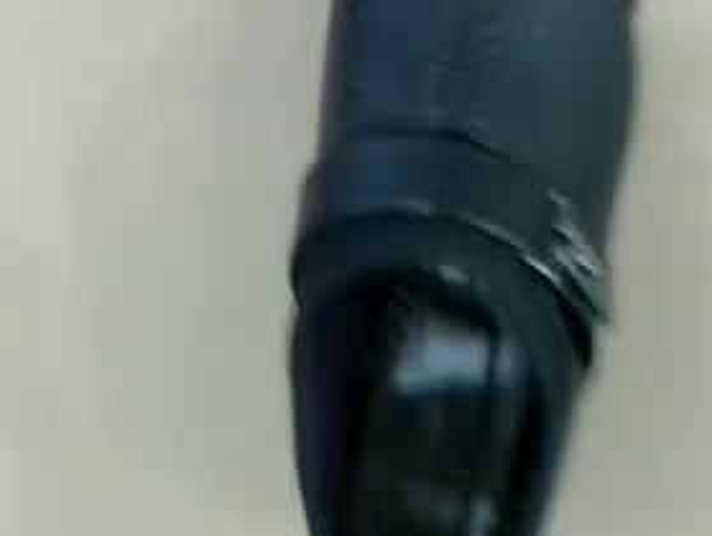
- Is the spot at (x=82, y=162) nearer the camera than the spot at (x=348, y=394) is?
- nope
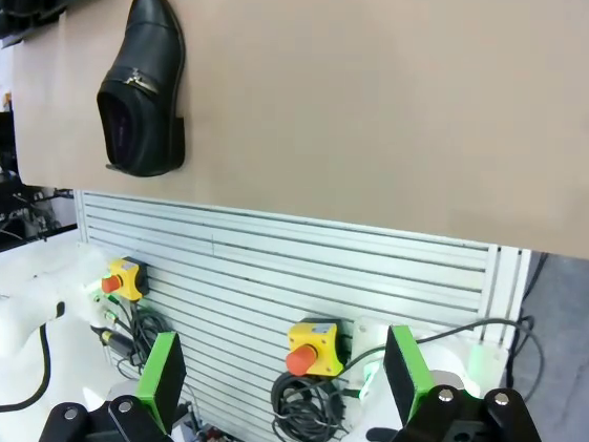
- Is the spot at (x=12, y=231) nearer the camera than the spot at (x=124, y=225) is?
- nope
